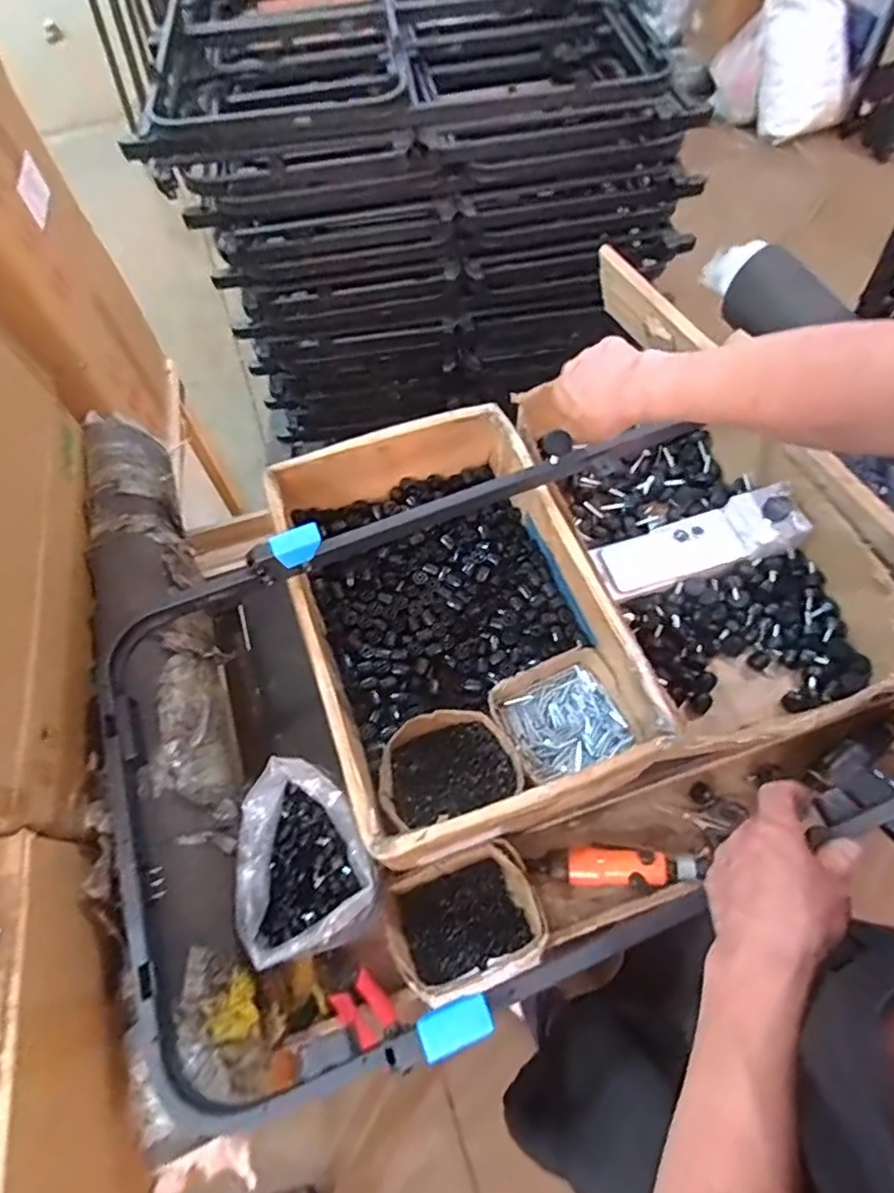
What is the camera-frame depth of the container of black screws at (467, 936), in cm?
67.7
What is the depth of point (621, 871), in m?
0.710
